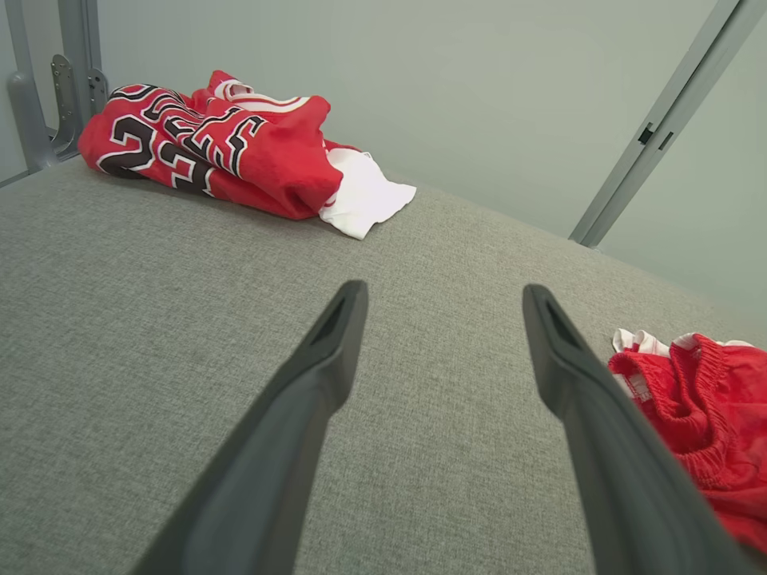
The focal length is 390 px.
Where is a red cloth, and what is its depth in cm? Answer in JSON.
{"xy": [221, 150], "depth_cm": 25.6}
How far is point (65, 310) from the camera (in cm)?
18.8
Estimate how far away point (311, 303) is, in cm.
24.3
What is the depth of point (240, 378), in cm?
19.3
